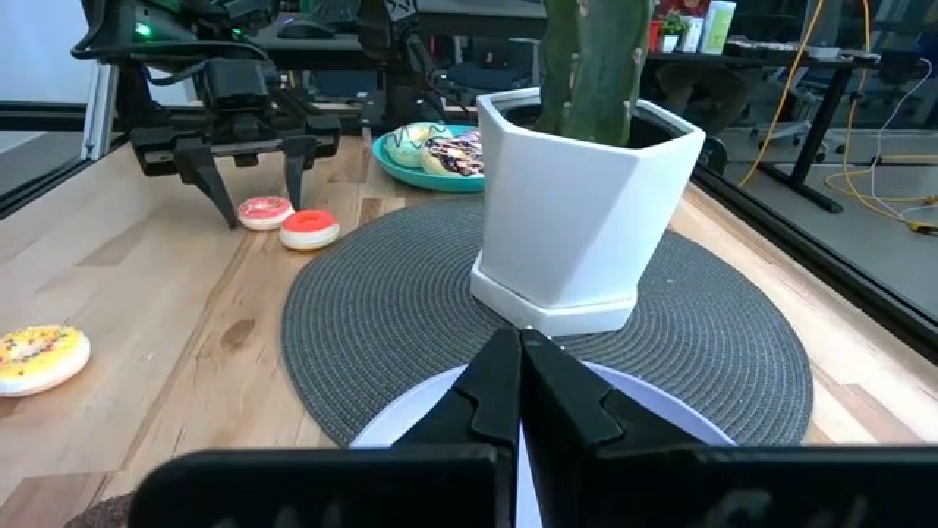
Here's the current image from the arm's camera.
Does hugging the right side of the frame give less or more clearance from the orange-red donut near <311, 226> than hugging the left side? more
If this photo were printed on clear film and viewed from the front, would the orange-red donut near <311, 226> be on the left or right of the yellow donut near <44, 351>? right
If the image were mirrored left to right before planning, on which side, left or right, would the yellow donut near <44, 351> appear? right
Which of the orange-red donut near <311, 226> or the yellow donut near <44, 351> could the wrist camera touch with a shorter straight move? the yellow donut
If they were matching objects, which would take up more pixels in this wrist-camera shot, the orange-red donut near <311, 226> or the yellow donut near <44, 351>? the yellow donut
